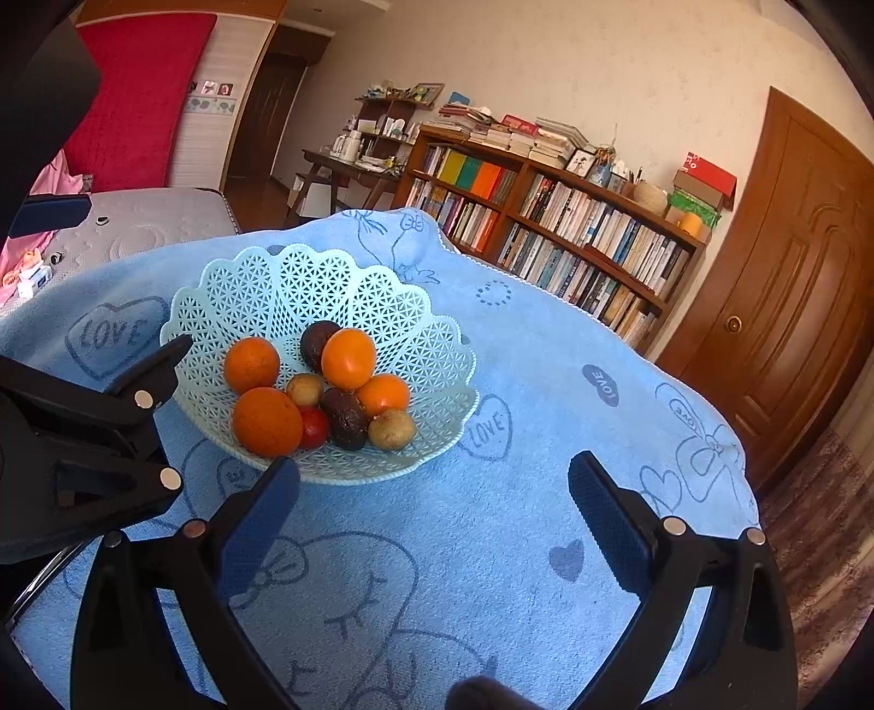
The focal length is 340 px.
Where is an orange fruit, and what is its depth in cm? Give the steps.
Position in the image: (350, 351)
Opposite edges: (322, 356), (375, 362)
Apparent size = sqrt((375 - 322)^2 + (362 - 356)^2) = 53 px
True size: about 3.5 cm
Depth = focal length * true size / apparent size = 340 * 3.5 / 53 = 22.5 cm
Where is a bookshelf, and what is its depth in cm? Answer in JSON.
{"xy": [490, 245], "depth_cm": 147.8}
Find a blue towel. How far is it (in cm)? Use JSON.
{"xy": [396, 590], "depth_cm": 14.5}
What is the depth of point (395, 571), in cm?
15.3
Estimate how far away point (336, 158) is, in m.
2.066
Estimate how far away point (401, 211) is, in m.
0.415
